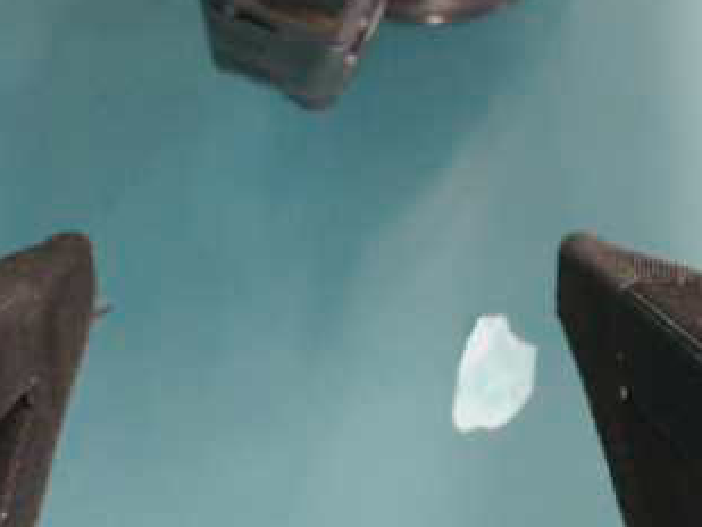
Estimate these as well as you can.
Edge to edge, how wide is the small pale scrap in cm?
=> About 1.2cm.
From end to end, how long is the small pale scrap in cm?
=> About 1.9cm.
